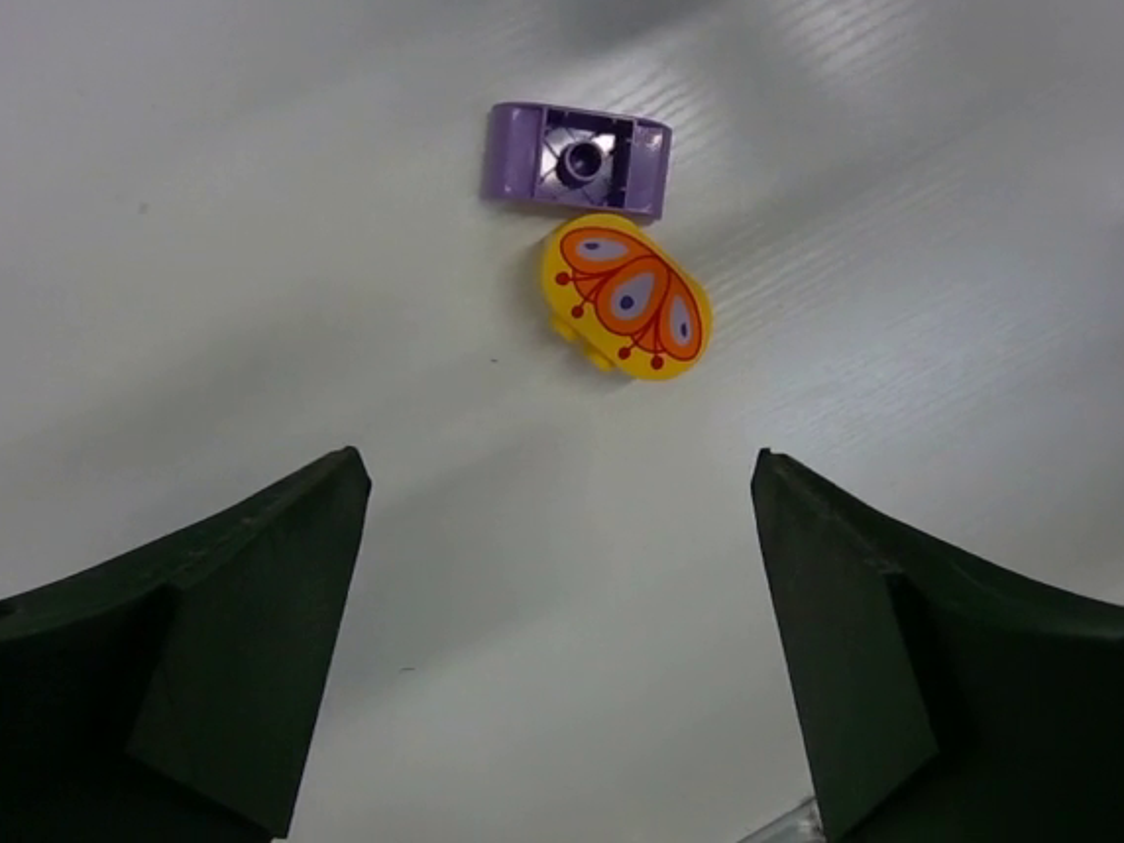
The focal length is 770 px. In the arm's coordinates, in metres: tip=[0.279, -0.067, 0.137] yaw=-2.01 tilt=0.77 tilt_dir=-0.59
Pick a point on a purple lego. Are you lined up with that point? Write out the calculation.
Purple lego: at (568, 156)
Spot straight below the gripper: (519, 383)
Error right in the picture: about 0.016 m
Error up in the picture: about 0.078 m
Picture right, in the arm's axes = (cos(yaw), sin(yaw)) = (cos(-2.01), sin(-2.01)) = (-0.425, -0.905)
Picture up, in the arm's axes = (-sin(yaw), cos(yaw)) = (0.905, -0.425)
Move = error right * picture right + error up * picture up = 0.016 * (-0.425, -0.905) + 0.078 * (0.905, -0.425) = (0.064, -0.048) m
Goal = tip + move = (0.279, -0.067) + (0.064, -0.048) = (0.343, -0.115) m
Distance to move = sqrt(0.064^2 + (-0.048)^2) = 0.080 m
Lined up (within 0.02 m)? 0.080 >= 0.02, so no
